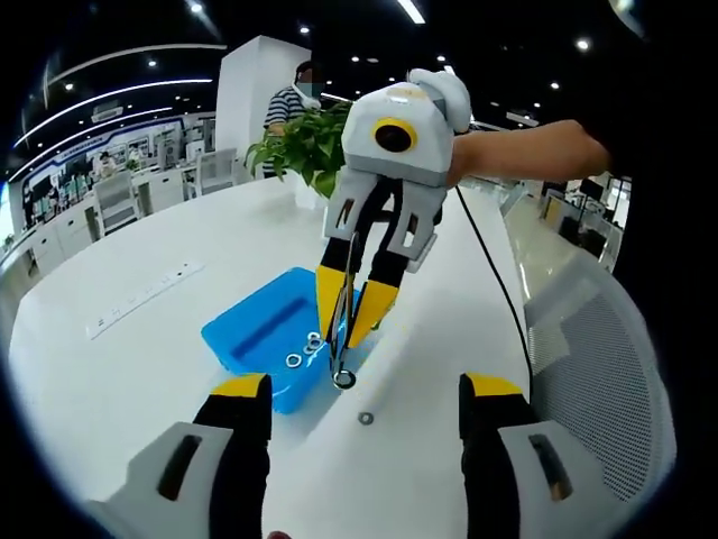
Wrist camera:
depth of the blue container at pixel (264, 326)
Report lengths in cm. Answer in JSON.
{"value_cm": 28.2}
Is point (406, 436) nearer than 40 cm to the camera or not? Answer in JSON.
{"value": true}
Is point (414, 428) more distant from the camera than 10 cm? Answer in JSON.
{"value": true}
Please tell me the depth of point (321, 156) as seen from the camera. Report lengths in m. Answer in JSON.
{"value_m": 0.568}
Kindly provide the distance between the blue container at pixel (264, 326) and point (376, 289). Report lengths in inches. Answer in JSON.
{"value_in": 7.9}
